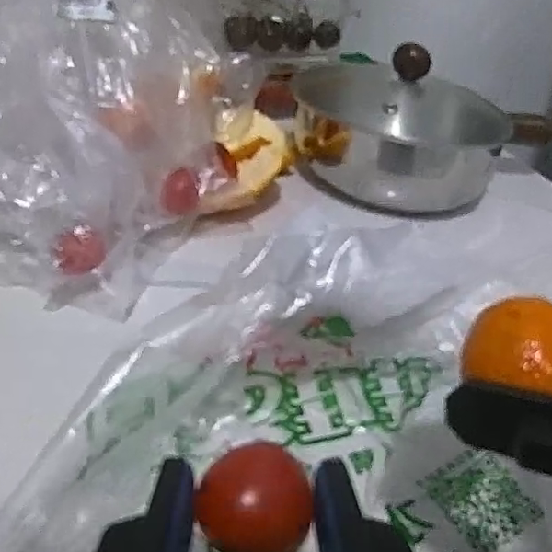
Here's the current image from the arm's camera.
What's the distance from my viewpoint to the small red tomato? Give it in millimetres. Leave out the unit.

114

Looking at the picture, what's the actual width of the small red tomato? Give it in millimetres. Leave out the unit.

27

